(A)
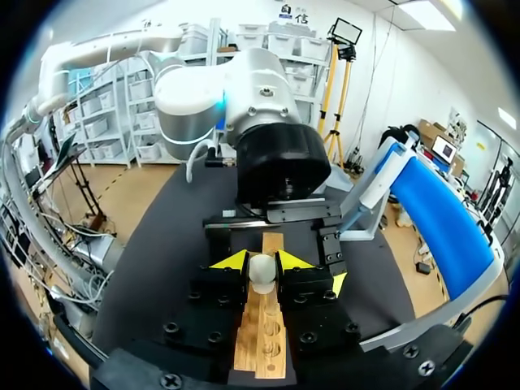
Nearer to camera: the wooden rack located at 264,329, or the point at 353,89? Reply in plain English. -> The wooden rack located at 264,329 is closer.
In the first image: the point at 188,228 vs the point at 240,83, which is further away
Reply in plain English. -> My answer is the point at 188,228.
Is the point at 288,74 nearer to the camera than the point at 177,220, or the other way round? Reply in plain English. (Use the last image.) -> I'd say the point at 177,220.
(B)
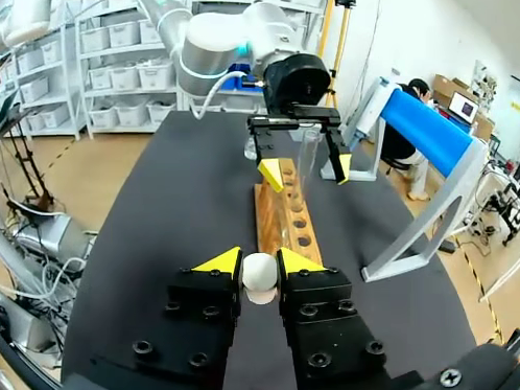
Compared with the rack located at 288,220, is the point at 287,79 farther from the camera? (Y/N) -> N
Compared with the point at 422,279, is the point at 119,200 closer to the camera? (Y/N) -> N
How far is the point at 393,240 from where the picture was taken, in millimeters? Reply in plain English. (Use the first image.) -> Roughly 1323 mm from the viewpoint.
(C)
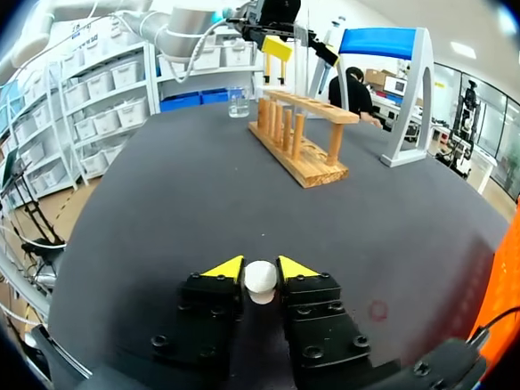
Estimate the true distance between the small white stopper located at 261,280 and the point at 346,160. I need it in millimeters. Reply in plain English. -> About 246 mm, straight-line.
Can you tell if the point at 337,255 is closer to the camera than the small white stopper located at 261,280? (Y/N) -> N
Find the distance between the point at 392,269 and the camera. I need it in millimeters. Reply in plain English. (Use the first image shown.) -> 305 mm from the camera.
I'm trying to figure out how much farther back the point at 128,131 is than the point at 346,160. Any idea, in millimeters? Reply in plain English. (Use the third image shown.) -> It's 1487 mm farther away.
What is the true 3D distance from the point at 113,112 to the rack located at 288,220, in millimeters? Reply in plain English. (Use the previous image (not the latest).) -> My estimate is 2263 mm.
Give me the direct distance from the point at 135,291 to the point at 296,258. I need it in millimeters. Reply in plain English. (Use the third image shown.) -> Straight line: 132 mm.
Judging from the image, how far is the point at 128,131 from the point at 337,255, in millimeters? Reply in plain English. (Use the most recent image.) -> Just about 2444 mm.
